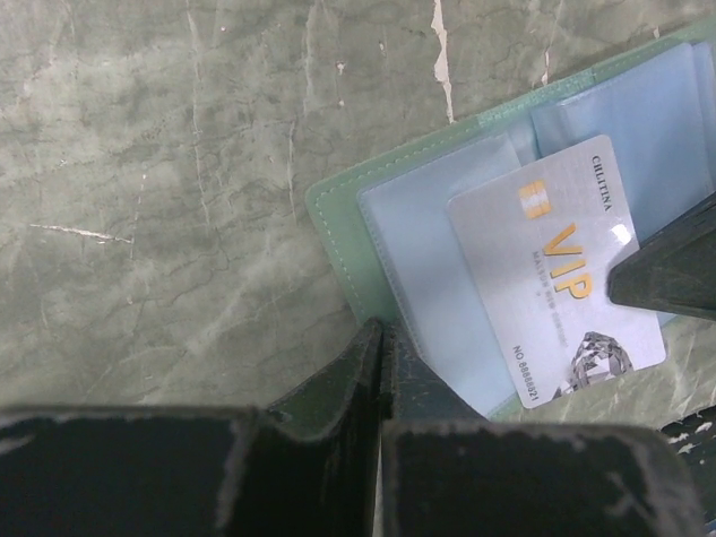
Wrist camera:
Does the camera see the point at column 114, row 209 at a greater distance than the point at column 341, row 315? no
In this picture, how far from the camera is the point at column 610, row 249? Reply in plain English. The point at column 610, row 249 is at a depth of 15.6 cm.
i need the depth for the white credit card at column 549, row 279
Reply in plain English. Relative to the camera, the white credit card at column 549, row 279 sits at a depth of 15.7 cm.
